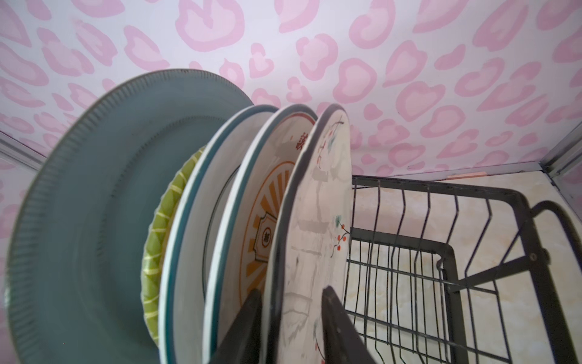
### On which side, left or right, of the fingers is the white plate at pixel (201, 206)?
Left.

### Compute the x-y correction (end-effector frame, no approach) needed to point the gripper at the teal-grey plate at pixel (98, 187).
8.8 cm to the left, then 4.3 cm up.

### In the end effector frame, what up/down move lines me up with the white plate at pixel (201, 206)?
4.0 cm up.

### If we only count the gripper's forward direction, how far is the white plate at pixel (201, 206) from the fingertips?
1.2 cm.

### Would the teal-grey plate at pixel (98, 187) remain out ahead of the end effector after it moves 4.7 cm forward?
No.

